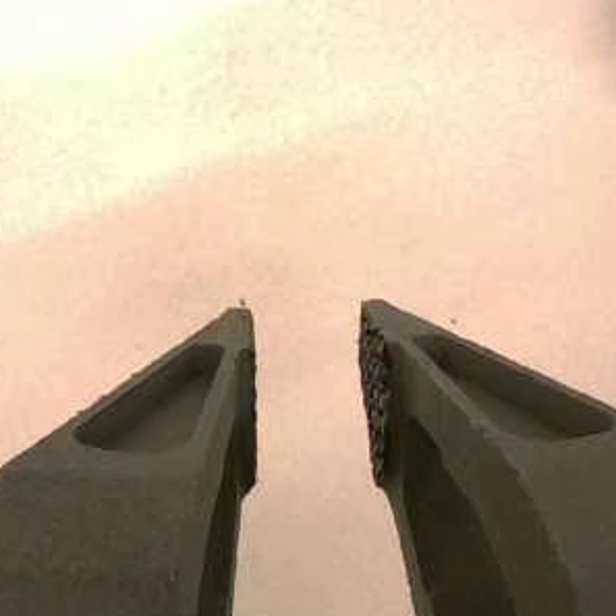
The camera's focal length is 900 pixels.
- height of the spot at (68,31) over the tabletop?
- Its height is 0.0 cm.
